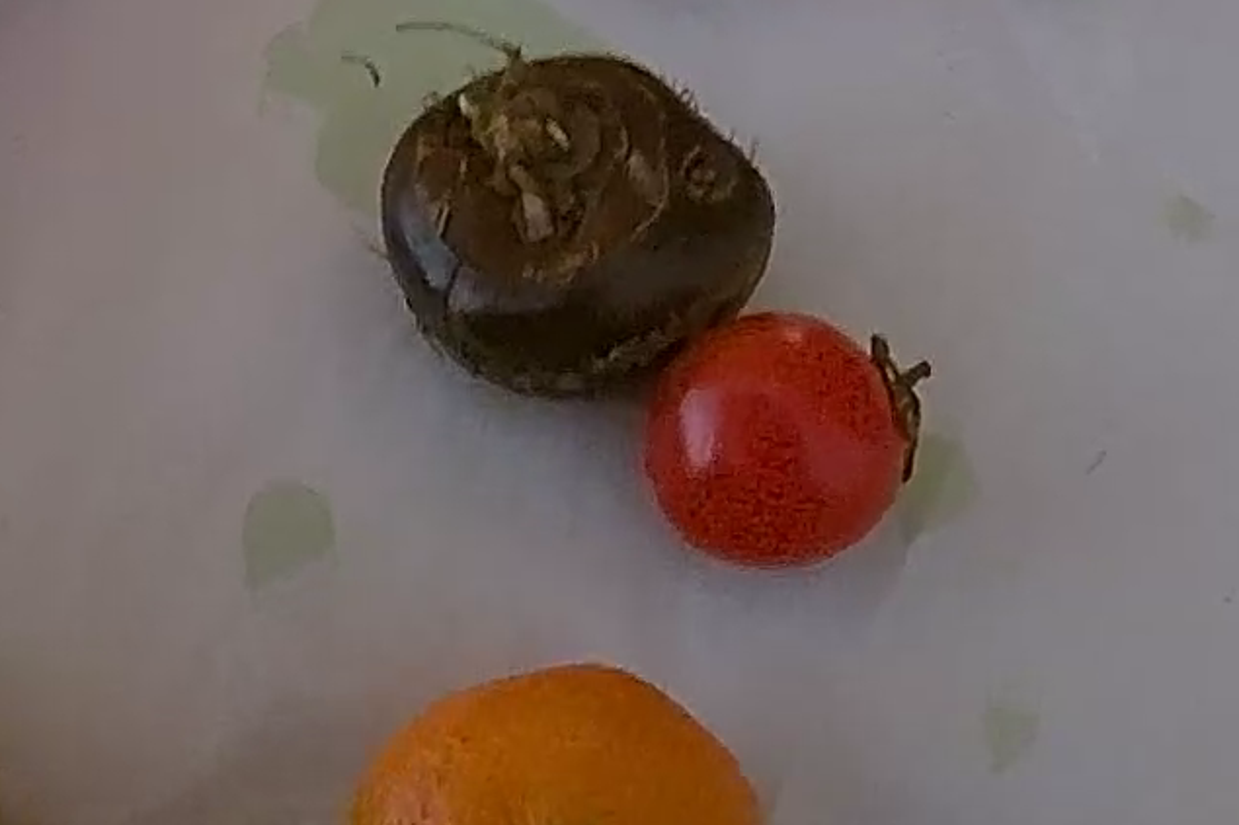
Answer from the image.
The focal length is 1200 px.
Sliding the dark brown fruit at (566, 219) away from the red tomato at (783, 430)? Push it left or right, as the camera sees it?
Left
A tool is carried from the dark brown fruit at (566, 219) straight over to the red tomato at (783, 430). Does it head right or left in the picture?
Right
